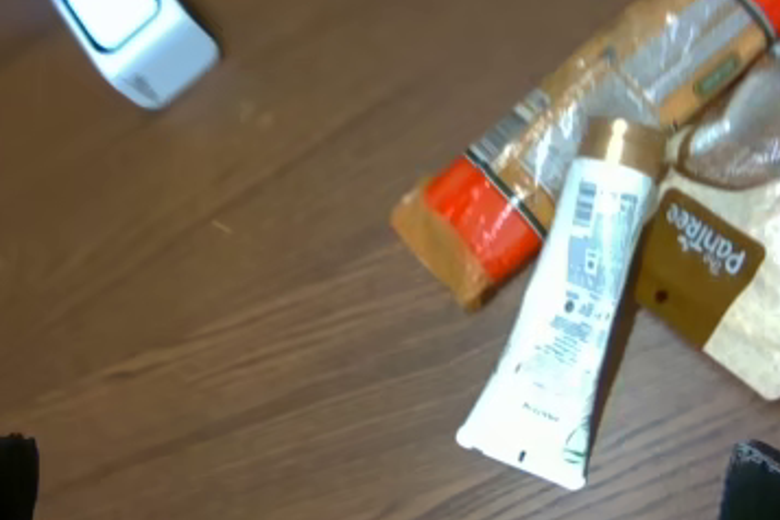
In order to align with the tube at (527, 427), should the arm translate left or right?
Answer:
Right
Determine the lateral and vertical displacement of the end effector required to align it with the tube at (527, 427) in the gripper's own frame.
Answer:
Right 0.087 meters, down 0.209 meters
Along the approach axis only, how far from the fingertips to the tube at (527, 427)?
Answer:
Around 0.252 meters
